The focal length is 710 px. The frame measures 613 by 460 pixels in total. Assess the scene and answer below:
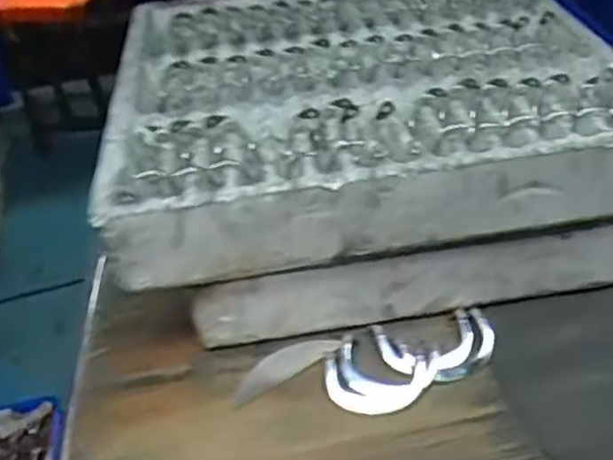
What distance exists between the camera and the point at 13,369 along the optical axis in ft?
6.244

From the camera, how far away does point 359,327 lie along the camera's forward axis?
71.7 centimetres

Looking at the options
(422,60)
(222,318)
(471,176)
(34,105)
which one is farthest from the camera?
(34,105)

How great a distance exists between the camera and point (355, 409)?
2.132 feet

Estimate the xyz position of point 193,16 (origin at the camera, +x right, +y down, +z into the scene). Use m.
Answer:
(-0.154, -0.294, 0.999)

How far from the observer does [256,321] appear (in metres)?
0.702

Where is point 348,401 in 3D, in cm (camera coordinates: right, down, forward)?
(4.0, 15.8, 65.2)

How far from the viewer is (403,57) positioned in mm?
815

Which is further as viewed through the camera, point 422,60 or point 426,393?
point 422,60

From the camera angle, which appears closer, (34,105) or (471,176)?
(471,176)

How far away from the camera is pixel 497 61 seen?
0.808 metres

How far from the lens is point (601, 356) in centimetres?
68.8

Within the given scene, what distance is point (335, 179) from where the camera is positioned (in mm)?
600

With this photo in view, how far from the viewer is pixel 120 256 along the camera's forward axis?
61.8 centimetres

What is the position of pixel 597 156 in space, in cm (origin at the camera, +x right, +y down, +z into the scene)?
(26.0, -6.6, 61.7)

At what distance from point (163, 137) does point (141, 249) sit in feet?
0.526

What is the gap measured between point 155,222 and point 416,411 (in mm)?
282

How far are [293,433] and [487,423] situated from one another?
0.173m

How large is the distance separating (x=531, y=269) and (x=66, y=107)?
2.327 meters

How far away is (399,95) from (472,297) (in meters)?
0.228

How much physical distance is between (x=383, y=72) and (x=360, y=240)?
230 mm

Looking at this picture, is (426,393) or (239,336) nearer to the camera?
(426,393)

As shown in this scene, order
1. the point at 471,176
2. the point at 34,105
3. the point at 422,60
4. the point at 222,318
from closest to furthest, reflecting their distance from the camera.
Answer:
the point at 471,176 < the point at 222,318 < the point at 422,60 < the point at 34,105
